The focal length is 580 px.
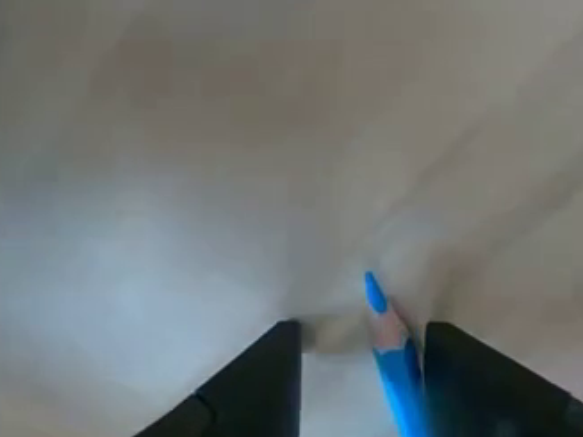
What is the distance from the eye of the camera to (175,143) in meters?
0.088

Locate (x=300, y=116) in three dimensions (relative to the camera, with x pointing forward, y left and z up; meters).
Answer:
(0.085, -0.001, 0.015)

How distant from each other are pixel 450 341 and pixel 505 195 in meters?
0.025

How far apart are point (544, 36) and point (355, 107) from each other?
0.089 feet

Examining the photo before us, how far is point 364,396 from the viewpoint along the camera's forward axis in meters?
0.114

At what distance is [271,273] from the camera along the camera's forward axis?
9.9 centimetres

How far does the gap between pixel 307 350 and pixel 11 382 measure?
0.060 metres

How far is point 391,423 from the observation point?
0.118 meters

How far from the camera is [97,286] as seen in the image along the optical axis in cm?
10.3

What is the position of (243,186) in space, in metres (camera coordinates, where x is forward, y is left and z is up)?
(0.091, 0.007, 0.005)

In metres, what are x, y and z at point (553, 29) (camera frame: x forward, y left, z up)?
(0.077, -0.035, 0.025)

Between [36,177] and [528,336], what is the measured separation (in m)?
0.089

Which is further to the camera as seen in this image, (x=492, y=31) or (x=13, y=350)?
(x=13, y=350)

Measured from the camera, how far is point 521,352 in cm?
10.6

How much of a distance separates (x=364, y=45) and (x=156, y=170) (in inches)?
1.44

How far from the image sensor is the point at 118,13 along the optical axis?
0.260 ft

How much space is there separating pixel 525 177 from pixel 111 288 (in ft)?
0.236

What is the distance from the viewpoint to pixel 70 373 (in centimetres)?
11.4

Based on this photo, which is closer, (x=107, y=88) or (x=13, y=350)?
(x=107, y=88)

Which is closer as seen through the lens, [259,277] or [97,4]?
[97,4]

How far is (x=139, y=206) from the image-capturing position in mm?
94
